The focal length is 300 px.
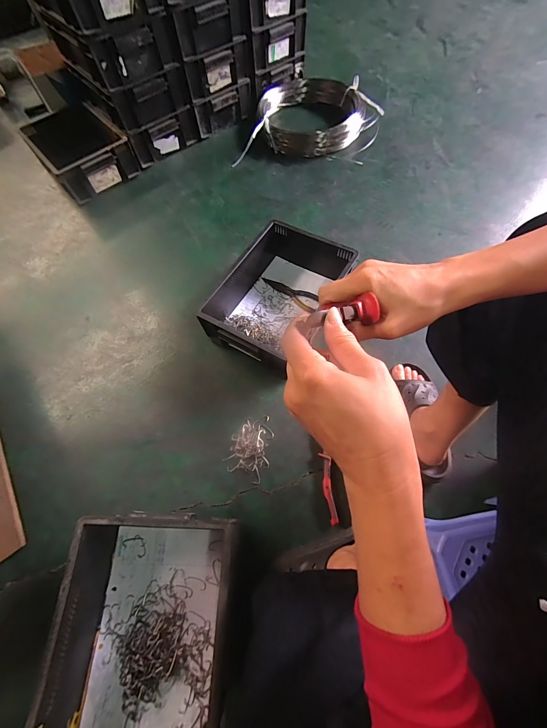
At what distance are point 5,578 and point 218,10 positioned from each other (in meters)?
1.514

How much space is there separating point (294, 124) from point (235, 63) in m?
0.270

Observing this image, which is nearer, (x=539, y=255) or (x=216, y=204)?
(x=539, y=255)

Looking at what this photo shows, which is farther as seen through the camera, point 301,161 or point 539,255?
point 301,161

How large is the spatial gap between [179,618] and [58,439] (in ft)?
1.451

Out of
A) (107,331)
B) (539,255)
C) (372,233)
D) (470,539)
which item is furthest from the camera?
(372,233)

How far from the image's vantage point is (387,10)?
1548 mm

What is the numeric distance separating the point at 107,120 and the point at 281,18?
2.191 ft

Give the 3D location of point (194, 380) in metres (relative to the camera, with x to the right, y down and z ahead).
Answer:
(-0.186, 0.039, 0.712)

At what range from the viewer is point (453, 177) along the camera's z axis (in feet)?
3.176

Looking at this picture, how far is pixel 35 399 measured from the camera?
71.9 cm

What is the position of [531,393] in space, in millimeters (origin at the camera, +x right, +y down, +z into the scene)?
(321, 37, 376)

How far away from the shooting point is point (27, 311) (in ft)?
2.719

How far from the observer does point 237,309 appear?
31.00 inches

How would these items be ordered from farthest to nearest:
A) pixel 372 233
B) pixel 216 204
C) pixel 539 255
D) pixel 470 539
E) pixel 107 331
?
pixel 216 204, pixel 372 233, pixel 107 331, pixel 470 539, pixel 539 255

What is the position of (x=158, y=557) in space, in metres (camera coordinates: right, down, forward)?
(-0.211, 0.355, 0.553)

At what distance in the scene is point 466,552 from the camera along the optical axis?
421 mm

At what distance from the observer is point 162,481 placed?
622 millimetres

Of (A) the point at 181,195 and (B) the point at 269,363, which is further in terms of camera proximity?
(A) the point at 181,195

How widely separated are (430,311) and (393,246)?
0.705 metres

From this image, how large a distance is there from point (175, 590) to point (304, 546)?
0.791 ft

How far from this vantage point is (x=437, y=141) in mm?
1052

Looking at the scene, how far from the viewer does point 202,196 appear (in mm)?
996
